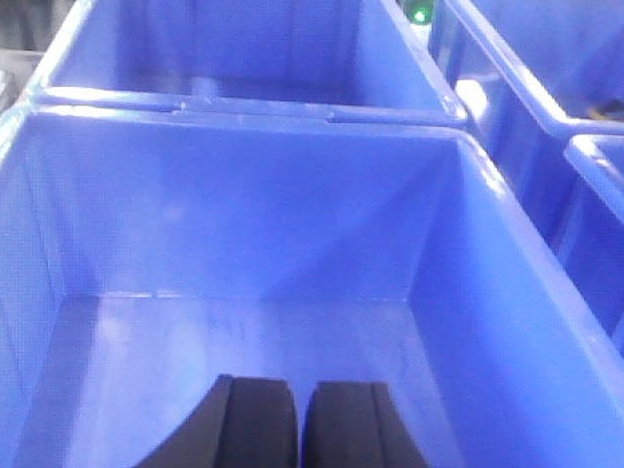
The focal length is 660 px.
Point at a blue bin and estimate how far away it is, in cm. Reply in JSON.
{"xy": [326, 48], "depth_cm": 90.3}
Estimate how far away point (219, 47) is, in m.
0.899
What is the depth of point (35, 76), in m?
0.507
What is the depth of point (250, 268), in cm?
55.5
